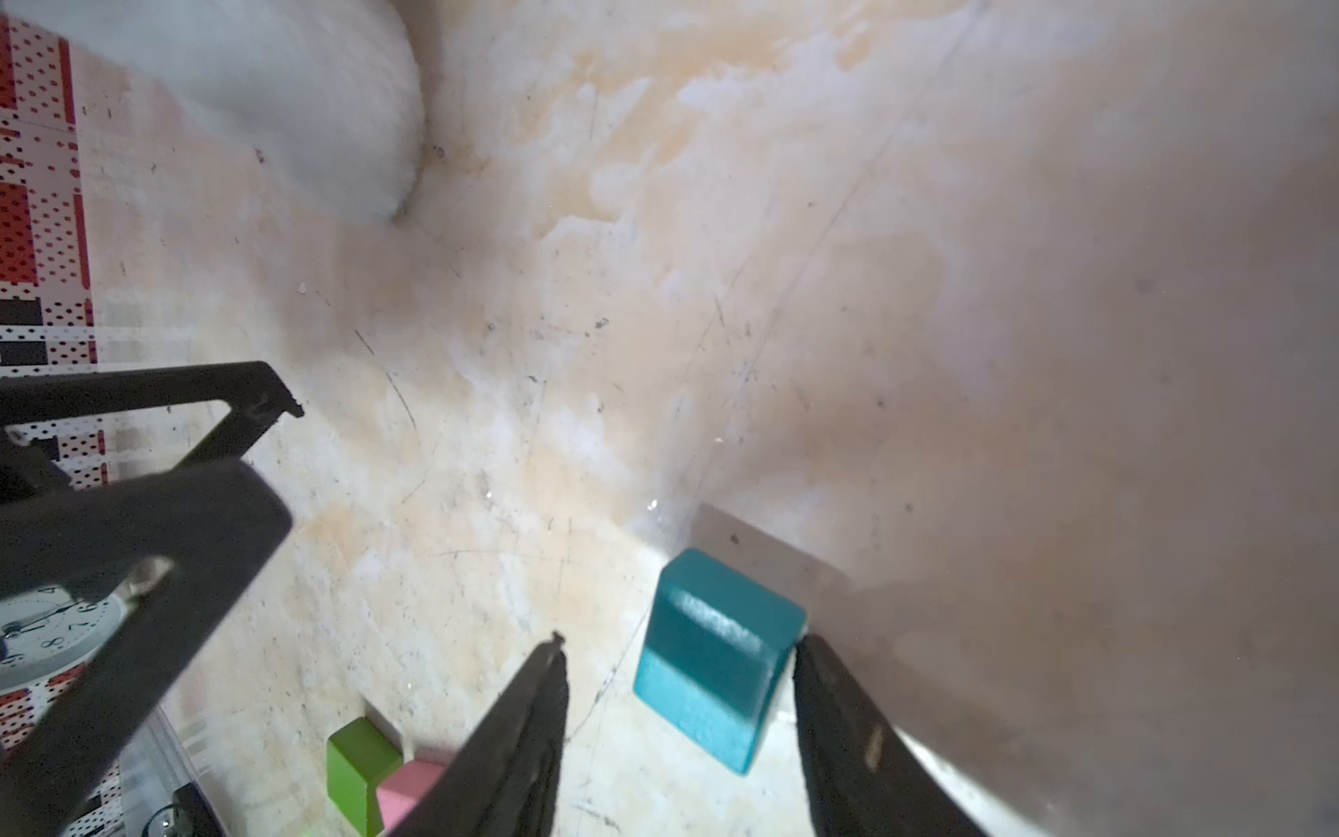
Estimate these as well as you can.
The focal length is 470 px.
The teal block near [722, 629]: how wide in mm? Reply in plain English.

The true width of the teal block near [722, 629] is 29 mm.

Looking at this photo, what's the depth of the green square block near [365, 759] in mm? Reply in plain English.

The camera's distance to the green square block near [365, 759] comes out to 190 mm.

